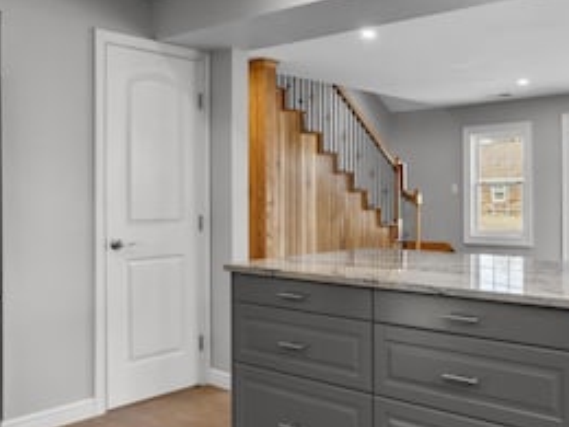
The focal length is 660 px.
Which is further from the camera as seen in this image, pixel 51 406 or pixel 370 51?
pixel 370 51

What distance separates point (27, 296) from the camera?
153 inches

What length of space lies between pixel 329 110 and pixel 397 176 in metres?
1.29

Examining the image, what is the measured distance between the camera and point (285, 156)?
610 centimetres

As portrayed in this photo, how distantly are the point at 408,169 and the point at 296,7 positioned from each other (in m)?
6.29

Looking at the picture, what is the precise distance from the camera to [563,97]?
7627 mm

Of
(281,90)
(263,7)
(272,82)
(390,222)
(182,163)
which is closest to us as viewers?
(263,7)

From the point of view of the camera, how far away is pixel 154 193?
4304mm

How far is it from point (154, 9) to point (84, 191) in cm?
121

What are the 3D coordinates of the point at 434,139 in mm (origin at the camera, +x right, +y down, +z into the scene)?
(2137, -1062, 9130)

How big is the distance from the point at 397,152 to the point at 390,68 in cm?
327

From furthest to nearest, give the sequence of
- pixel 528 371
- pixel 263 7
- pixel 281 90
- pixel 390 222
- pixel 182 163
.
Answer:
pixel 390 222 > pixel 281 90 > pixel 182 163 > pixel 263 7 > pixel 528 371

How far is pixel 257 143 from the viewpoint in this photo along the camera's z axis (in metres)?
4.65

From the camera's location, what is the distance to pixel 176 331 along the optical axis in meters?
4.46

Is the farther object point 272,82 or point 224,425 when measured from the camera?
point 272,82

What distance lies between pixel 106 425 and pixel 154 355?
55cm

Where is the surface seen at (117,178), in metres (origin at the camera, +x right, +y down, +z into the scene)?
(-0.94, -0.21, 4.15)

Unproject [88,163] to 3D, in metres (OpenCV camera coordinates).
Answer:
(-1.08, -0.29, 4.06)

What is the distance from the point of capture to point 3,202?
378 centimetres

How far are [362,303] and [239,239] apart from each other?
2034 mm

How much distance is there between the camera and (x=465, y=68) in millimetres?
6266

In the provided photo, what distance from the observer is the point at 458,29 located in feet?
15.8
